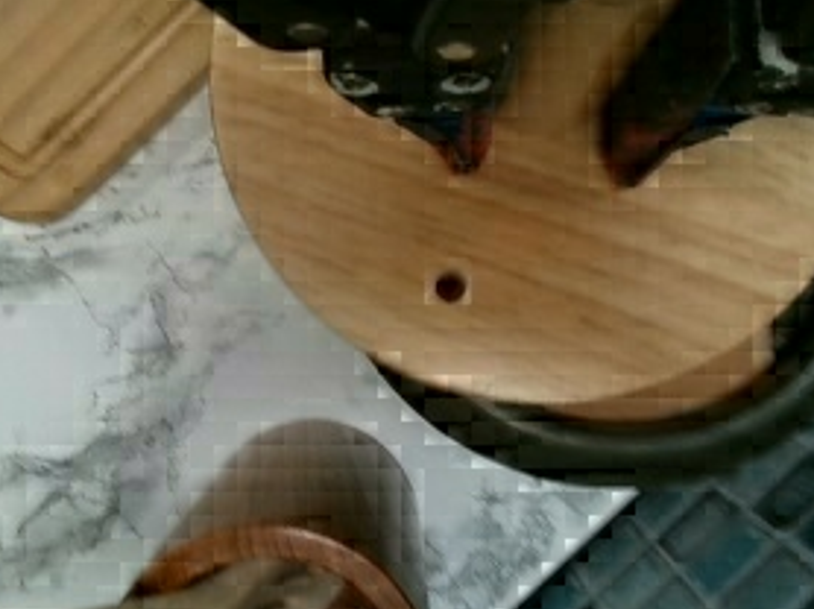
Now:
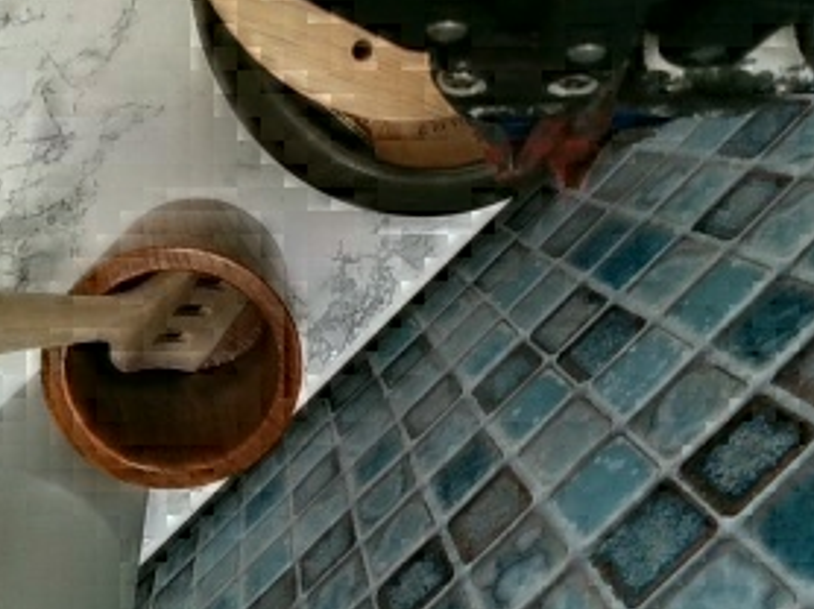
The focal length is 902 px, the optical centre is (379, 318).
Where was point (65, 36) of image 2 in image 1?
[180, 236]
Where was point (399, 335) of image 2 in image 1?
[558, 596]
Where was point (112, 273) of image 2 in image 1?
[191, 561]
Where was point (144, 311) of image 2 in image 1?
[231, 601]
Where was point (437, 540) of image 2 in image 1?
out of view
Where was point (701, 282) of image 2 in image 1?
out of view
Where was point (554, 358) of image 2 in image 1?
out of view
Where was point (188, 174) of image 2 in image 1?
[308, 392]
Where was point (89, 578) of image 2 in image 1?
out of view
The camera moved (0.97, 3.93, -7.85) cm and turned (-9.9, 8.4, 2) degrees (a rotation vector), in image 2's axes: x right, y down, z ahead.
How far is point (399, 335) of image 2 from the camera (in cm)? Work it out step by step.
Match in image 1: (558, 596)
Lens distortion: small
Corrected for the turn = (558, 596) rotated by (9.9, -8.4, -2) degrees = (426, 425)
Disparity in y = 425 - 335 = 90 px
Pixels from centre = 425 - 318 = 107 px
Depth = (focal length * move down - pixels from centre * move ahead) / disparity = (902 * 3.93 - 107 * (-7.85)) / 90 = (3544.86 - (-839.95)) / 90 = 4384.81 / 90 = 48.7 cm
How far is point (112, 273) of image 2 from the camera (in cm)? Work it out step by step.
Match in image 1: (191, 561)
Lens distortion: small
Corrected for the turn = (191, 561) rotated by (9.9, -8.4, -2) degrees = (62, 415)
Disparity in y = 415 - 273 = 142 px
Pixels from centre = 415 - 318 = 97 px
Depth = (focal length * move down - pixels from centre * move ahead) / disparity = (902 * 3.93 - 97 * (-7.85)) / 142 = (3544.86 - (-761.45)) / 142 = 4306.31 / 142 = 30.3 cm
